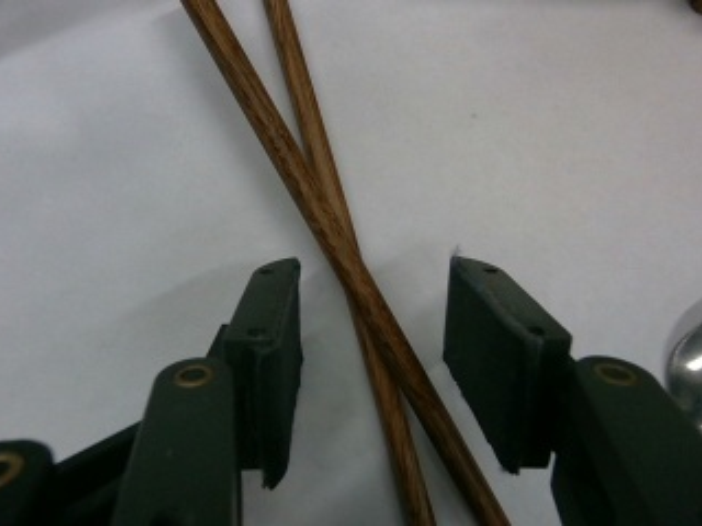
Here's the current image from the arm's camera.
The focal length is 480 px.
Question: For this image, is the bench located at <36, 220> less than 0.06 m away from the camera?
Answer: nope

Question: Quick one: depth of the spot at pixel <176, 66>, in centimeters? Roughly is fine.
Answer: 13 cm

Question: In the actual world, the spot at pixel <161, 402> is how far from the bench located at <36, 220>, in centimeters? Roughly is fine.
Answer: 8 cm

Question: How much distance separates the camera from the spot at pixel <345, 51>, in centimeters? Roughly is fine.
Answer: 13 cm

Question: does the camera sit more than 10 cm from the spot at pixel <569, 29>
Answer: yep

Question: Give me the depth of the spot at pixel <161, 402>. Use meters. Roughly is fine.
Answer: 0.06 m

